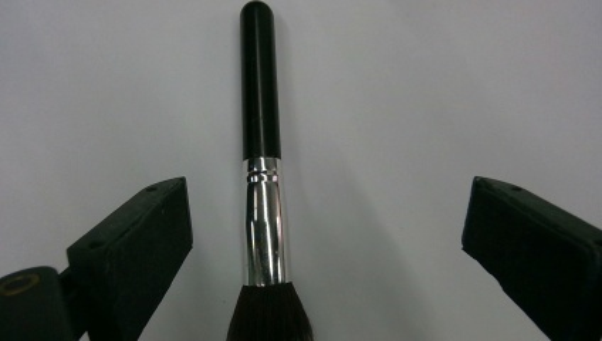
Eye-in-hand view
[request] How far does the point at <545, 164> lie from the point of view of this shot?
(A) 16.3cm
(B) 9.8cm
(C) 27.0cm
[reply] (A)
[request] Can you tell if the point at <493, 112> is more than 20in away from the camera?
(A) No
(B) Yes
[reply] (A)
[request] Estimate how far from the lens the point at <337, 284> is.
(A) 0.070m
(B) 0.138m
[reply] (B)
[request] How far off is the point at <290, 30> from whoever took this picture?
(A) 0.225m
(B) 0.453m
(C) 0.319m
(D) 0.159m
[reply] (D)
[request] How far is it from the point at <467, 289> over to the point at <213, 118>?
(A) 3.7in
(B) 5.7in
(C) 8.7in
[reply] (B)
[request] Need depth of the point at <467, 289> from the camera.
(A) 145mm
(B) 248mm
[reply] (A)
